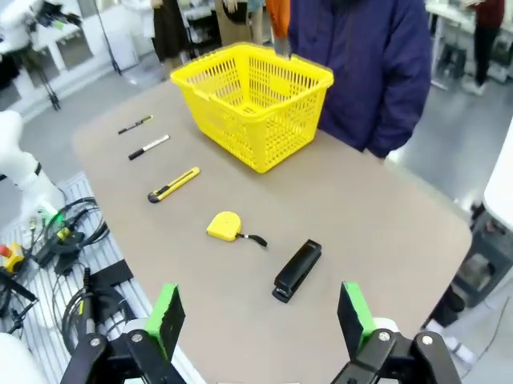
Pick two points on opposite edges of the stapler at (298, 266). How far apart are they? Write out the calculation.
Physical span: about 12.0 cm
Edges: (276, 298), (315, 242)
Apparent span = sqrt((315 - 276)^2 + (298 - 242)^2) = 68 px
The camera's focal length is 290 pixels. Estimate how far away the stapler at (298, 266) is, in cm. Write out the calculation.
Distance = focal length * physical span / apparent span = 290 * 12.0 / 68 = 51.2 cm
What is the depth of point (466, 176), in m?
1.809
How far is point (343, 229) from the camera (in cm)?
56.5
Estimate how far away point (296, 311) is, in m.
0.468
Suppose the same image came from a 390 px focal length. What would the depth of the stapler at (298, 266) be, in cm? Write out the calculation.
Distance = focal length * physical span / apparent span = 390 * 12.0 / 68 = 68.8 cm
